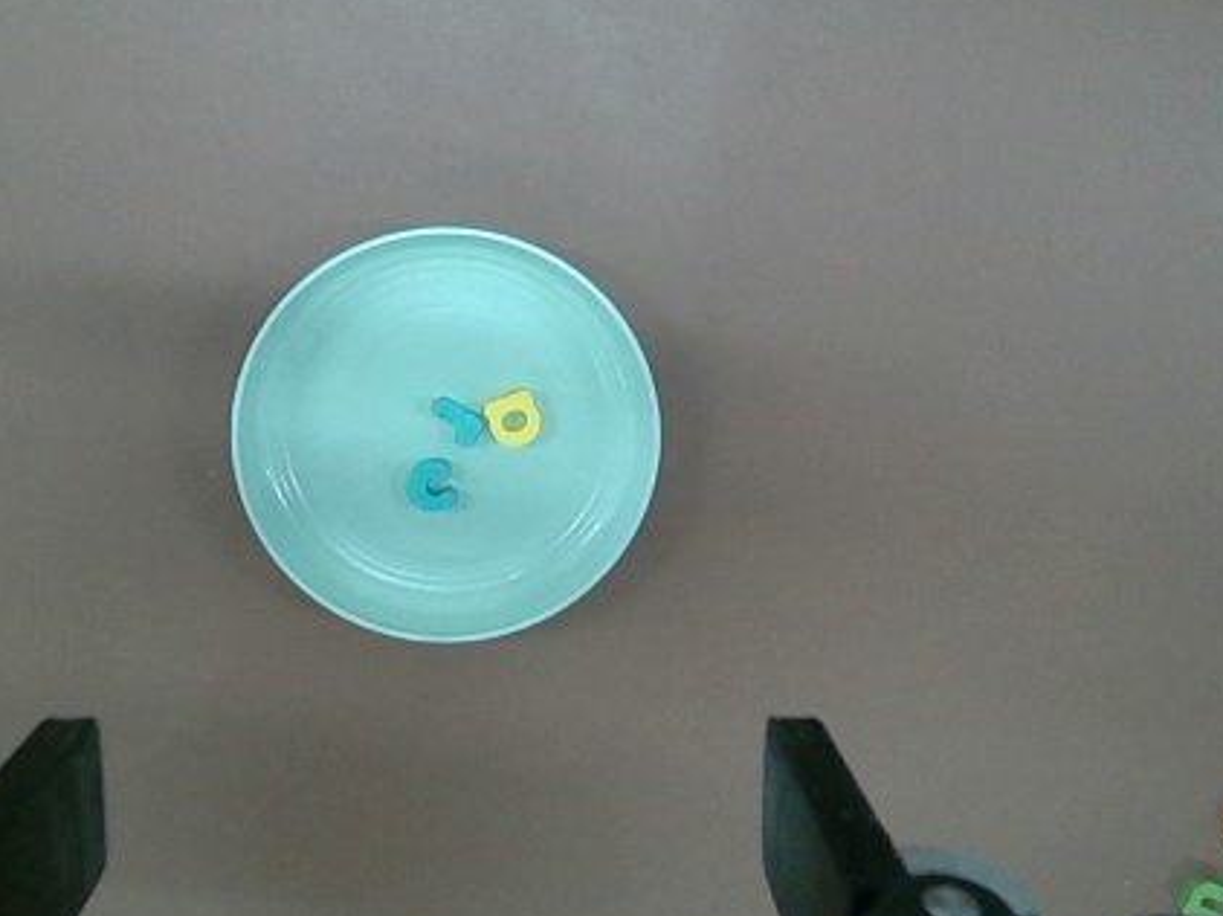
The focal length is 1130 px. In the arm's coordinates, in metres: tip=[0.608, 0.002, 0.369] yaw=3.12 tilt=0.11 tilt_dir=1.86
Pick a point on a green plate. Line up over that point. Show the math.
Green plate: pixel (424, 317)
Going straight down, the gripper lands at: (459, 302)
Offset right in the picture: about -0.017 m
Offset up in the picture: about -0.006 m
Picture right, in the arm's axes = (cos(yaw), sin(yaw)) = (cos(3.12), sin(3.12)) = (-1.000, 0.022)
Picture up, in the arm's axes = (-sin(yaw), cos(yaw)) = (-0.022, -1.000)
Move = offset right * picture right + offset up * picture up = -0.017 * (-1.000, 0.022) + (-0.006) * (-0.022, -1.000) = (0.017, 0.006) m
New position = tip + move = (0.608, 0.002) + (0.017, 0.006) = (0.625, 0.008) m
Length of the move = sqrt(0.017^2 + 0.006^2) = 0.018 m
Lined up already (within 0.02 m)? 0.018 < 0.02, so yes
